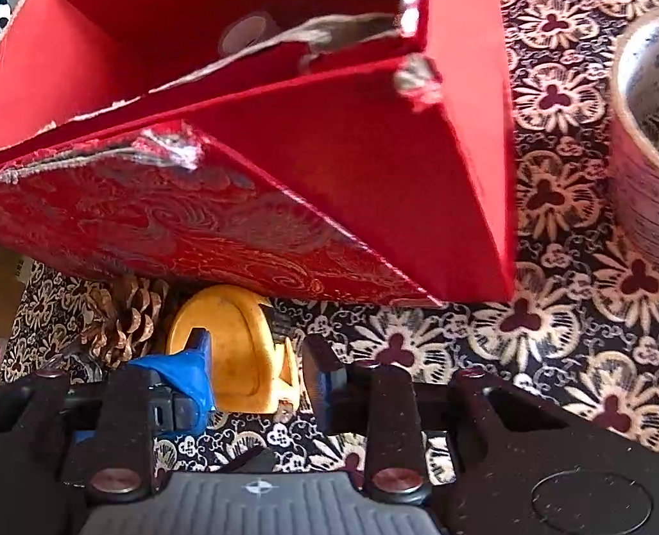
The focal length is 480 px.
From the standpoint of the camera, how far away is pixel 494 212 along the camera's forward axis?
0.414 feet

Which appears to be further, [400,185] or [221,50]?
[221,50]

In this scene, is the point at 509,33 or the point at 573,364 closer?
the point at 573,364

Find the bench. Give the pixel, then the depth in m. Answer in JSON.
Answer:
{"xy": [647, 383], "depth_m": 0.139}

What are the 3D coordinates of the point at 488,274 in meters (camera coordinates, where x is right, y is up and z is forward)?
(0.052, -0.003, 0.150)

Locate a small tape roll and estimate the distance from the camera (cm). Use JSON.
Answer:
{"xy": [249, 31], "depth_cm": 28.2}

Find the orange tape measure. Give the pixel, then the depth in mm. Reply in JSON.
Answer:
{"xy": [233, 351], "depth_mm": 191}

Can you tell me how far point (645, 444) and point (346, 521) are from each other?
0.14 metres

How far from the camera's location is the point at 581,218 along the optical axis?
0.558 ft

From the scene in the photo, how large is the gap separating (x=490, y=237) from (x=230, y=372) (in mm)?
118

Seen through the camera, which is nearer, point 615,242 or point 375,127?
point 375,127

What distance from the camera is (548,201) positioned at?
17.9cm

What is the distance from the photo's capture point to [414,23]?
7.0 centimetres

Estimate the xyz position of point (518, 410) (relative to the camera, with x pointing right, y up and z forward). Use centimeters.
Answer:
(3.5, -2.6, 8.0)

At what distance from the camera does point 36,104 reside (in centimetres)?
27.4

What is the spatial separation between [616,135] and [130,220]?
0.539ft

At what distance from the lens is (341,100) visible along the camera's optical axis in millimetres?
80

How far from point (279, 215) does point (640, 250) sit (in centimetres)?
13.5

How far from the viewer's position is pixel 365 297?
0.19 metres

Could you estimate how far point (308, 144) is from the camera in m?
0.09
